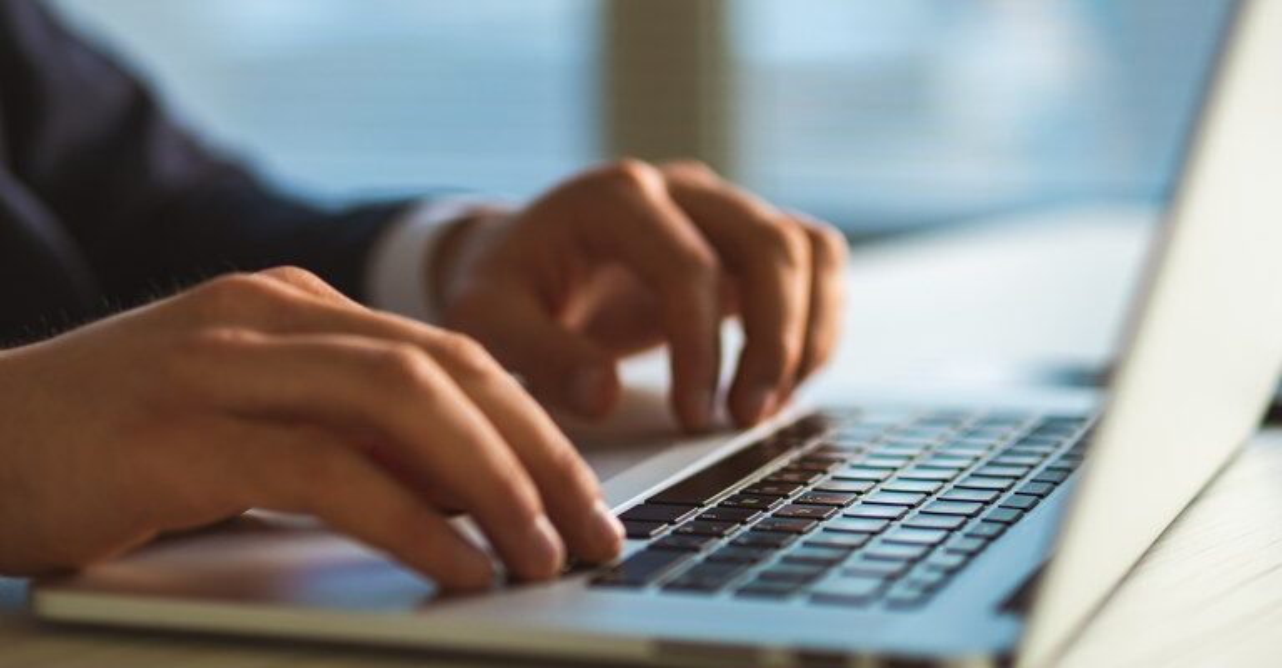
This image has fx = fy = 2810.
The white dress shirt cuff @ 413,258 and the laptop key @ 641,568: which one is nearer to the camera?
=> That would be the laptop key.
